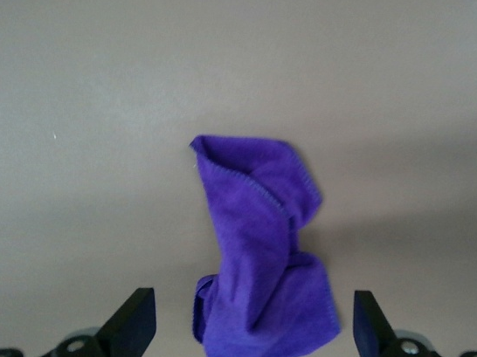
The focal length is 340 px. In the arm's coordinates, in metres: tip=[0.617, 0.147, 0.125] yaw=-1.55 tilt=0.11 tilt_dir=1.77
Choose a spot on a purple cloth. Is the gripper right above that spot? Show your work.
Purple cloth: pixel (265, 312)
Spot straight below the gripper: (276, 239)
Gap right in the picture ≈ -0.006 m
Gap up in the picture ≈ -0.043 m
Picture right, in the arm's axes = (cos(yaw), sin(yaw)) = (cos(-1.55), sin(-1.55)) = (0.021, -1.000)
Picture up, in the arm's axes = (-sin(yaw), cos(yaw)) = (1.000, 0.021)
Move = gap right × picture right + gap up × picture up = -0.006 × (0.021, -1.000) + (-0.043) × (1.000, 0.021) = (-0.043, 0.005) m
Target = tip + move = (0.617, 0.147) + (-0.043, 0.005) = (0.574, 0.152) m
Distance to move = √((-0.043)² + 0.005²) = 0.043 m
Lined up (within 0.02 m)? 0.043 ≥ 0.02, so no
